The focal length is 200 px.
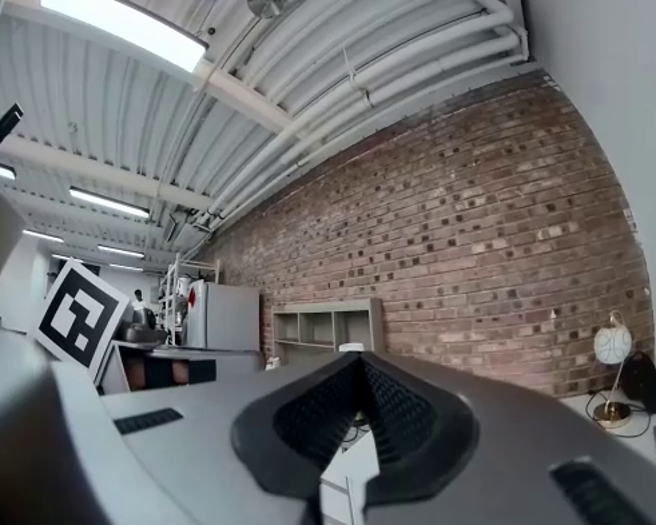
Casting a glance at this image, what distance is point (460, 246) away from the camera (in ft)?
2.838

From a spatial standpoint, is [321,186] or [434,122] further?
[321,186]

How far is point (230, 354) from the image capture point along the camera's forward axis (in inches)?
6.31

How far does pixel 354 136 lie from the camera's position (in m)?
1.454

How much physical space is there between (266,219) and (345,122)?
1.374 meters

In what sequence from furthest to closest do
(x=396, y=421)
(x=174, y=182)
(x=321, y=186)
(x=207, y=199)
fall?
(x=207, y=199) > (x=174, y=182) > (x=321, y=186) > (x=396, y=421)

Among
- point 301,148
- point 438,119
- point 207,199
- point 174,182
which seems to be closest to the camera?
point 438,119

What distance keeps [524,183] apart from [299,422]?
46.80 inches

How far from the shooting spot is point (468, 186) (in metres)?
0.861

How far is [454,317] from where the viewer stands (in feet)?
2.747

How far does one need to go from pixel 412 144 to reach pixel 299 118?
807 mm

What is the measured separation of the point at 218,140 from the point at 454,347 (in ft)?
8.875

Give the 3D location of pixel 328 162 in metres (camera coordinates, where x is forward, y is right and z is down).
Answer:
(1.681, -0.016, -0.880)

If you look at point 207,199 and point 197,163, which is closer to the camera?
point 197,163

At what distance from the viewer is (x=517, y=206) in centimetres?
68.3

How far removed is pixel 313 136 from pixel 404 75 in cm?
77.1

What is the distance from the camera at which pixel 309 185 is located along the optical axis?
180.4 cm

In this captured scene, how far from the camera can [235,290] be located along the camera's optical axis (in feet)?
5.886

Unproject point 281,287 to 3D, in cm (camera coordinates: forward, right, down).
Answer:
(184.2, -42.4, 22.9)

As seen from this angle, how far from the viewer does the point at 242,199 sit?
227.0cm

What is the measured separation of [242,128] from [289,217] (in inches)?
40.27

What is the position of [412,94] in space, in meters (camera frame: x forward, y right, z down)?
(1.000, 0.508, -1.092)

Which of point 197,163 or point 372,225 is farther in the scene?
point 197,163
